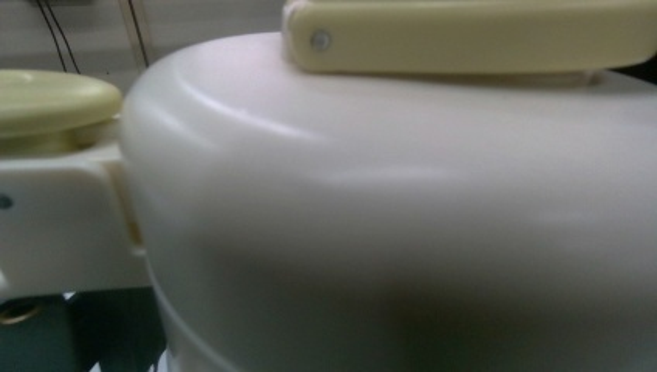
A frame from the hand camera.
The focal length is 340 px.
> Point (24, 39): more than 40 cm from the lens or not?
yes
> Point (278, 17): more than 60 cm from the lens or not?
yes
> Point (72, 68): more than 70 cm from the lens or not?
yes
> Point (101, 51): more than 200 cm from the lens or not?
no
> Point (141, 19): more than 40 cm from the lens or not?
yes
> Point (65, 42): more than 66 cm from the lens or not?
yes
